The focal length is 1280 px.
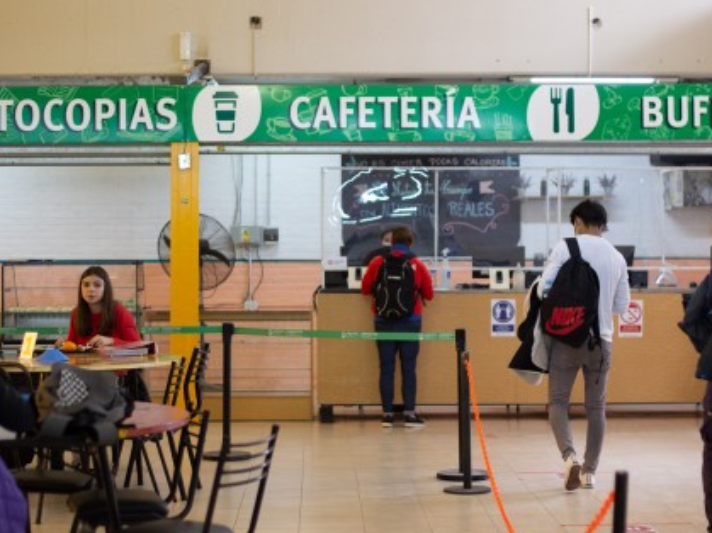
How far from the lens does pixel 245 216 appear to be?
44.2ft

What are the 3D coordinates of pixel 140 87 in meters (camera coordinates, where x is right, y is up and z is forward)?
(-1.81, 1.50, 10.66)

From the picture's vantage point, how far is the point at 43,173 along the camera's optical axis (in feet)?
43.6

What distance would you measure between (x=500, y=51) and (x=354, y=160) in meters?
2.40

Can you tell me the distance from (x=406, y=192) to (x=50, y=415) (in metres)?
9.13

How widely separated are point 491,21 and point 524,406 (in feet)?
11.2

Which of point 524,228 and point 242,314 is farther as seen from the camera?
point 524,228

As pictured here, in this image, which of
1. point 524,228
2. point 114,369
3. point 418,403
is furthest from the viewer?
point 524,228

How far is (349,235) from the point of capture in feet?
42.2

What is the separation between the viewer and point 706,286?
5353 millimetres

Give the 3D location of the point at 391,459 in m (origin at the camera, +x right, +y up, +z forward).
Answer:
(0.24, -1.28, 8.50)

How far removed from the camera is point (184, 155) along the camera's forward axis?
10660 millimetres

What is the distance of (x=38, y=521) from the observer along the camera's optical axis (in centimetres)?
626

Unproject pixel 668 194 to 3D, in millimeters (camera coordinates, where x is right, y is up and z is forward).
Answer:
(2977, 688, 12191)

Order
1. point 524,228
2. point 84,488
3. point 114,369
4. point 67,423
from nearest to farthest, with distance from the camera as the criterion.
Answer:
point 67,423 → point 84,488 → point 114,369 → point 524,228

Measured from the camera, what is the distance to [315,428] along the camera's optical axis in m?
10.2

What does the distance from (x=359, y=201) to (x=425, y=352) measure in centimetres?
265

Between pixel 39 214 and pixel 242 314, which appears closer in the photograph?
pixel 242 314

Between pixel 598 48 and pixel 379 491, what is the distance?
5480 millimetres

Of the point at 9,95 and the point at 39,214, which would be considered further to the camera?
the point at 39,214

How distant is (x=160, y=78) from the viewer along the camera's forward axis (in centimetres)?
1125

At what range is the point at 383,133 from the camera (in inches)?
422

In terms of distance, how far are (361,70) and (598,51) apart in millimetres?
2099
